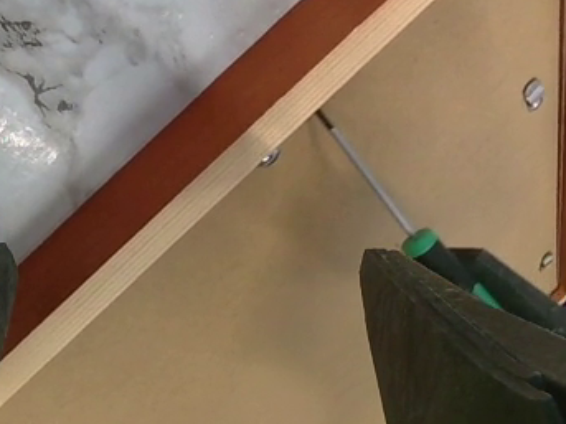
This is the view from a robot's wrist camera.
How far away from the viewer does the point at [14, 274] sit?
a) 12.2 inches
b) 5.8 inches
b) 5.8 inches
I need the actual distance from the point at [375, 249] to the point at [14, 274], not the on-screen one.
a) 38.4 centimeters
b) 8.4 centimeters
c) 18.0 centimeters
b) 8.4 centimeters
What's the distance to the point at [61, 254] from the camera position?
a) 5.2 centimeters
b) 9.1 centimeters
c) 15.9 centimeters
c) 15.9 centimeters
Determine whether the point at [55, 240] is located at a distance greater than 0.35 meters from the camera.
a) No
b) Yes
a) No
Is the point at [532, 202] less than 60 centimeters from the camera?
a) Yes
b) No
a) Yes
